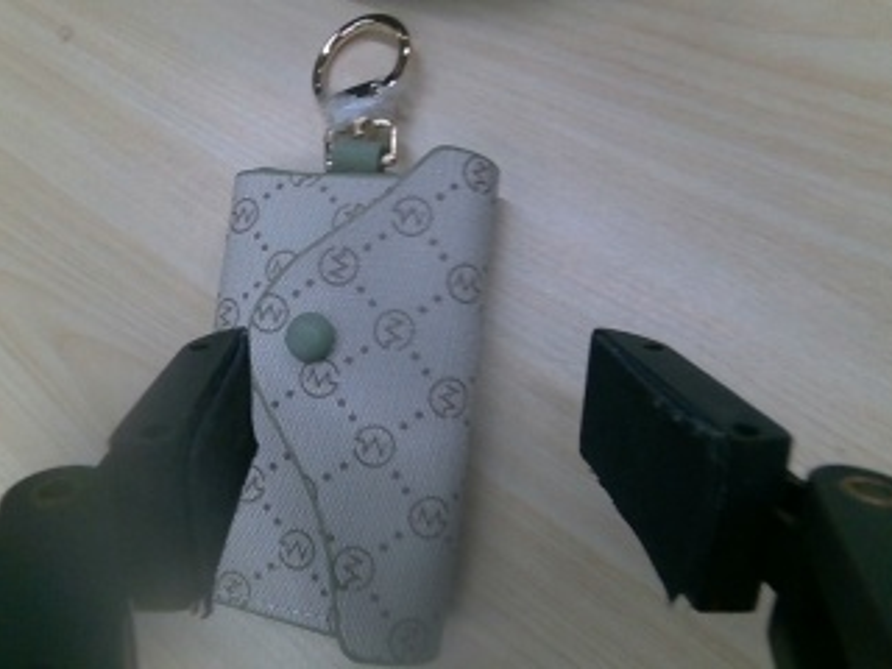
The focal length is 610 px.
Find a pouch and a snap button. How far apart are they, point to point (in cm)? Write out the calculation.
Pouch: pixel (360, 405), depth ≈ 12.5 cm
Snap button: pixel (310, 335), depth ≈ 12.6 cm
Difference across the image ≈ 1.8 cm
Depth difference = 12.6 - 12.5 = 0.1 cm
Distance = sqrt(difference across the image^2 + depth difference^2) = sqrt(1.8^2 + 0.1^2) = 1.8 cm
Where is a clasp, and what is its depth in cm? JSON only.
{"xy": [360, 57], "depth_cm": 16.1}
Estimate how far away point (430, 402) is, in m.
0.12
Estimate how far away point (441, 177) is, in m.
0.13
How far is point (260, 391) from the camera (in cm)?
12.9
